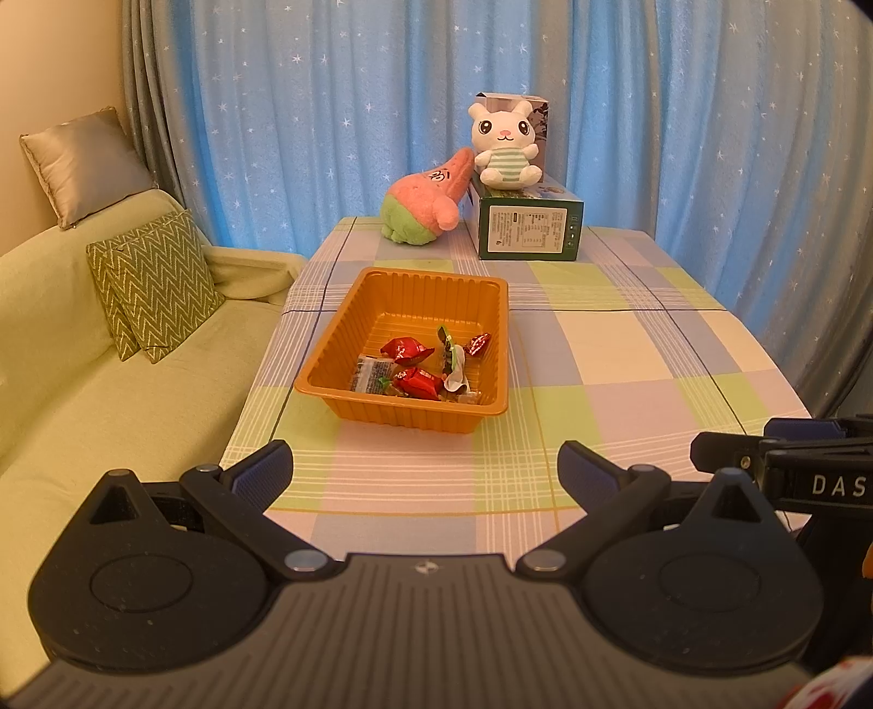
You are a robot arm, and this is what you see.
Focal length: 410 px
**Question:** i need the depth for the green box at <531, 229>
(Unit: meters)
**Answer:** 0.733 meters

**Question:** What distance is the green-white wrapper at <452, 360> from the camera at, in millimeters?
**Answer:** 484 millimeters

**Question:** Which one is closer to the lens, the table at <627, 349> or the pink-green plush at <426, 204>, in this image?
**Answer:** the table

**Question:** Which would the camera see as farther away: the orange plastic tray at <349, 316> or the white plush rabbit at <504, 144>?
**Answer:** the white plush rabbit

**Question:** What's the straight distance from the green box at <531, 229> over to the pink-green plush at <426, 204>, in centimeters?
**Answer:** 20.9 centimeters

